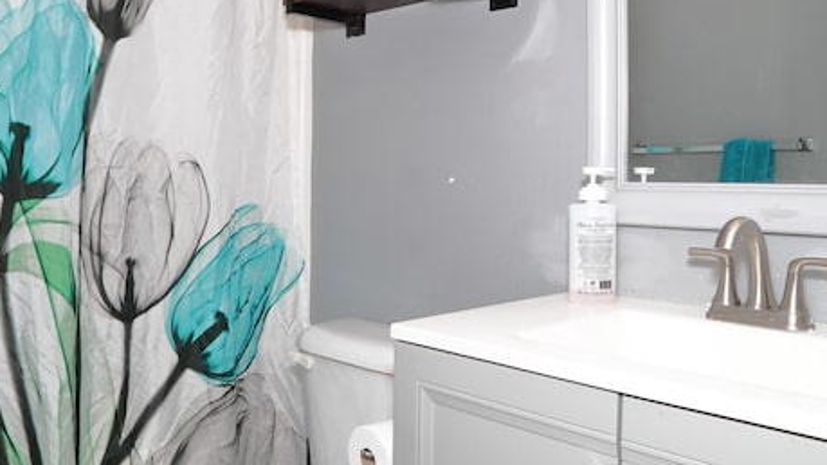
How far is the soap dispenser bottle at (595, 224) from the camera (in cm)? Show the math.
Endpoints: (593, 165), (592, 299)
Physical span ≈ 22.3 cm
Span in the image = √((593 - 592)² + (299 - 165)²) = 134 px
Focal length ≈ 750 px
Distance = focal length × physical span / span in the image = 750 × 22.3 / 134 = 124.8 cm
